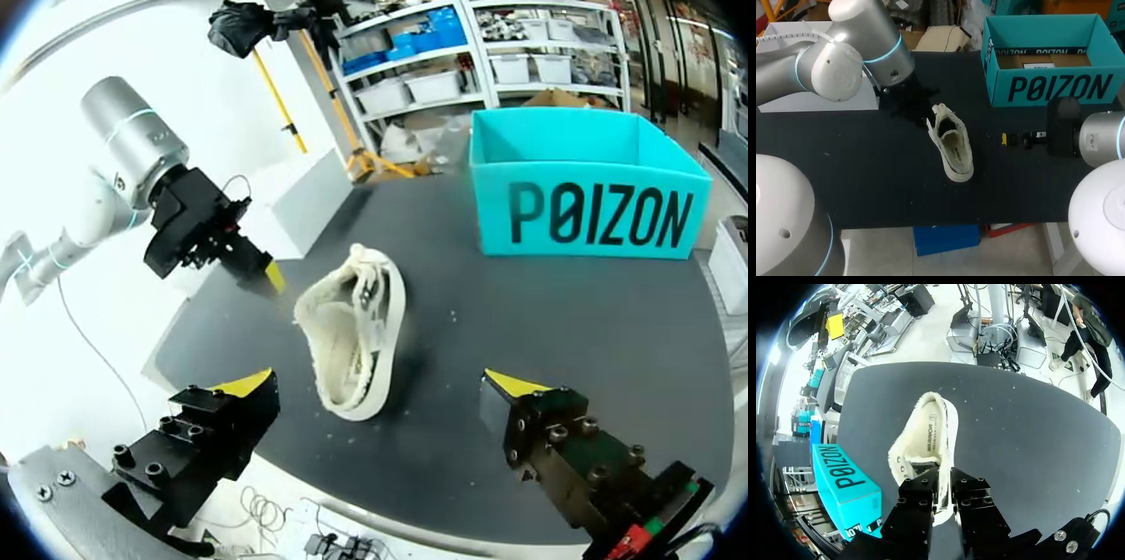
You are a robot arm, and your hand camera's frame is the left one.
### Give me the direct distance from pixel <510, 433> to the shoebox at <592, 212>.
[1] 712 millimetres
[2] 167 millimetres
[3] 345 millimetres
3

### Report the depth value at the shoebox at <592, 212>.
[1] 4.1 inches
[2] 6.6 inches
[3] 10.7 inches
3

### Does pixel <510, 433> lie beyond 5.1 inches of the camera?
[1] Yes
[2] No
2

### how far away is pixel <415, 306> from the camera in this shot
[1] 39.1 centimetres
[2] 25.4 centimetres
1

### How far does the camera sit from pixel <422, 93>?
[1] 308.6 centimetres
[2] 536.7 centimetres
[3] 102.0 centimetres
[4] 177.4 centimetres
4

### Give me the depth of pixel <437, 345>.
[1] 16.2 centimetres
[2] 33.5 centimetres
2

